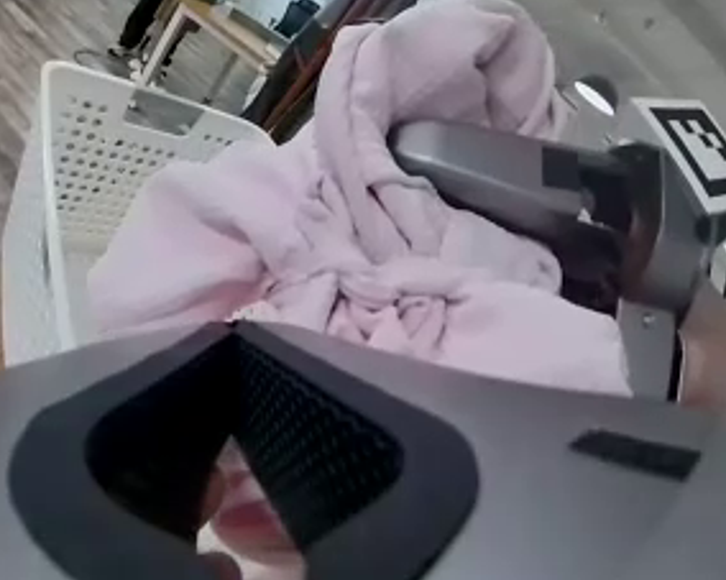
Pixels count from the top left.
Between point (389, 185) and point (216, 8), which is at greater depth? point (216, 8)
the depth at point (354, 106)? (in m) 0.136
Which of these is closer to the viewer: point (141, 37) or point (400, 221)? point (400, 221)
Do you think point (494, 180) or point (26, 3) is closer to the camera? point (494, 180)
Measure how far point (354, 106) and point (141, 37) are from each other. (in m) 2.824
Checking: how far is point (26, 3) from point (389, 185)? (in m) 3.044
